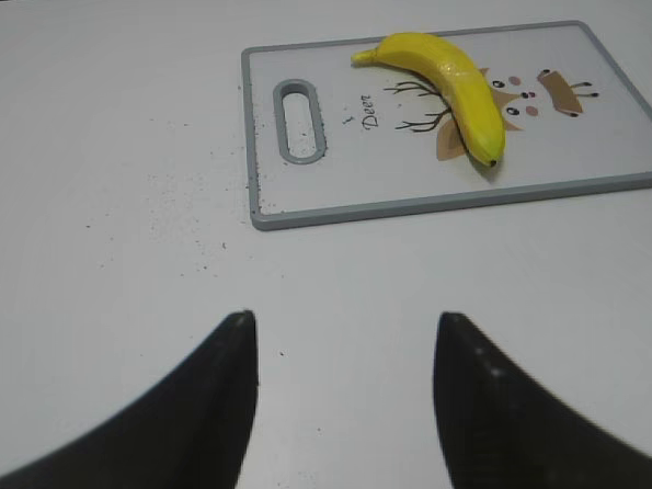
**Question:** What is the Euclidean distance from the gripper fingertips to the banana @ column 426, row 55?
**Answer:** ~411 mm.

**Question:** Relative to my fingertips, how far to the side is the cutting board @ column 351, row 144?
**Answer:** Right: 9 mm.

**Question:** how far ahead of the gripper tips is the cutting board along its axis
**Answer:** ~351 mm.

